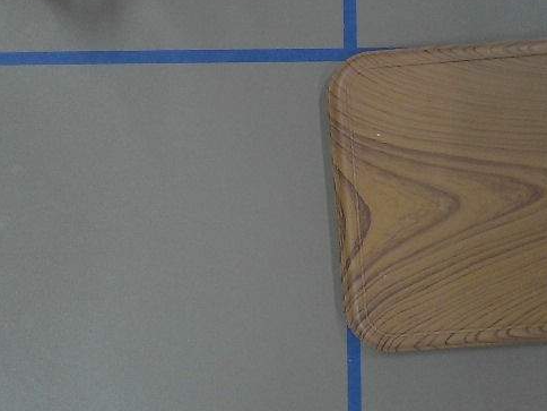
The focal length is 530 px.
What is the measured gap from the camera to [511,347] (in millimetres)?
384

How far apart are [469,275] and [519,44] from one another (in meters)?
0.17

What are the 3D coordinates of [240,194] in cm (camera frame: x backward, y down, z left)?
(-38.8, -0.8, 2.5)

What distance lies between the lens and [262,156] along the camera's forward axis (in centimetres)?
38.8

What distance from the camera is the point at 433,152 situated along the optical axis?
0.38 m

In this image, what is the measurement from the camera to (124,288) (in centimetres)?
38.8

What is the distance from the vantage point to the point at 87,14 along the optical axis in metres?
0.39

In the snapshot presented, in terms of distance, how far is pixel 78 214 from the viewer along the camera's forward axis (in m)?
0.39

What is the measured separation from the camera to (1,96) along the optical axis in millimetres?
390

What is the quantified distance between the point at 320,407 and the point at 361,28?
27.9 cm

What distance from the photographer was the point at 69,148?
0.39 metres

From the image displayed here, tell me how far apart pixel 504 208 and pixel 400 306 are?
0.10m

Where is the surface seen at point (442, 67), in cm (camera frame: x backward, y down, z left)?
(-37.5, -9.9, -12.1)

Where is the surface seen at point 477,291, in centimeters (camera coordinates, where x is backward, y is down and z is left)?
(-37.4, 6.0, -14.4)

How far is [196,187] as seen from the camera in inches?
15.31

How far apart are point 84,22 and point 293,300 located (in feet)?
0.85

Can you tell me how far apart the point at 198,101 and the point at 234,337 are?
0.18 meters

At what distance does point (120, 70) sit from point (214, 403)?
0.836ft
